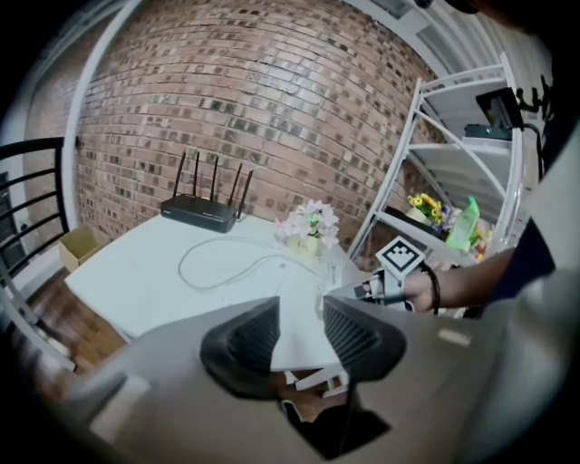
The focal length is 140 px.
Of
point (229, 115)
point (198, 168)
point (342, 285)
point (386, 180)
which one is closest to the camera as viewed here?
point (342, 285)

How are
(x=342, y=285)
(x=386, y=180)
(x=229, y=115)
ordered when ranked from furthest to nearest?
(x=386, y=180) > (x=229, y=115) > (x=342, y=285)

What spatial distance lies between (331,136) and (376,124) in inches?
11.06

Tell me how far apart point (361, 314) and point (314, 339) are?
0.207 metres

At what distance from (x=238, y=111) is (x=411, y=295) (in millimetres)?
803

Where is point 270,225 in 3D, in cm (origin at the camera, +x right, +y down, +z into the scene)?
(-10.8, -2.1, 63.5)

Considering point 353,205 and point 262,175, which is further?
point 353,205

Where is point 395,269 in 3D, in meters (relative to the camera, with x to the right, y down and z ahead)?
(0.165, 0.065, 0.185)

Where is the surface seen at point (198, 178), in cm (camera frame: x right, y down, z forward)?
(-44.4, -23.9, 54.6)

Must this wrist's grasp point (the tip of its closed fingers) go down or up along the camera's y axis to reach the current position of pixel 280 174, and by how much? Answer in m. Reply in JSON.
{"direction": "up", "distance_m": 0.307}

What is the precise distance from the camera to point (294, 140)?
545mm

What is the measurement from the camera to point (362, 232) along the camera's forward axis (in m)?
0.710

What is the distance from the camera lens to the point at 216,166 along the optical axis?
1.574 ft

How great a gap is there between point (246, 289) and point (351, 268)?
41.9 cm

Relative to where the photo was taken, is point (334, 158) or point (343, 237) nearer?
point (334, 158)

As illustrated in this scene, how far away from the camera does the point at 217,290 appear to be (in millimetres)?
232

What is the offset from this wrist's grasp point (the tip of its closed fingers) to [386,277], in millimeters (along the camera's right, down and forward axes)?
(143, 25, 79)

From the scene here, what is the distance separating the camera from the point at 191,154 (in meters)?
0.494

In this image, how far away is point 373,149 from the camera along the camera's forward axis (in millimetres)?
595

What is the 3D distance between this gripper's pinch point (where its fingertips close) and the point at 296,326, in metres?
0.174

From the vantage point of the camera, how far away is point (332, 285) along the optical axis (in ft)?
1.232

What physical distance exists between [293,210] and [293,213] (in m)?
0.211

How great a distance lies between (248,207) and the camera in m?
0.637

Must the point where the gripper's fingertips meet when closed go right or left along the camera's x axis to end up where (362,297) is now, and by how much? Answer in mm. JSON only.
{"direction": "right", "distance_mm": 117}

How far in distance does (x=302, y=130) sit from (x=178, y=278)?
0.679m

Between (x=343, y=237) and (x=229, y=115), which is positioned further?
(x=343, y=237)

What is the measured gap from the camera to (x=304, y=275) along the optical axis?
384 mm
